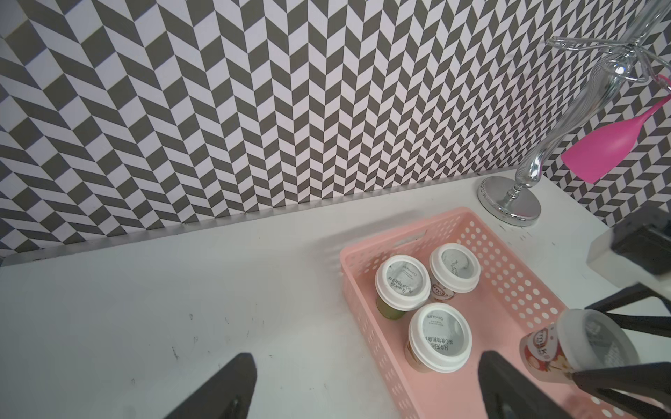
Comparing how far pixel (544, 31) and the green-sided tub at (390, 309) are from the camera, the nearer is the green-sided tub at (390, 309).
Comparing how far the brownish tub at (439, 337) and the red-printed tub at (455, 267) are from the camera, the nearer is the brownish tub.
Comparing how far pixel (306, 292) and the yogurt tub at (540, 350) are from the camera, the nearer is the yogurt tub at (540, 350).
Comparing how far pixel (186, 304) and pixel (283, 227) are from the camera, the nearer is pixel (186, 304).
Comparing how far pixel (326, 236) and pixel (161, 296) are from the camera, the nearer is pixel (161, 296).
A string stretched from the red-printed tub at (455, 267) to pixel (186, 304) would measure 15.1 in.
Going straight from the green-sided tub at (390, 309) to the brownish tub at (439, 337) covers 2.9 in.
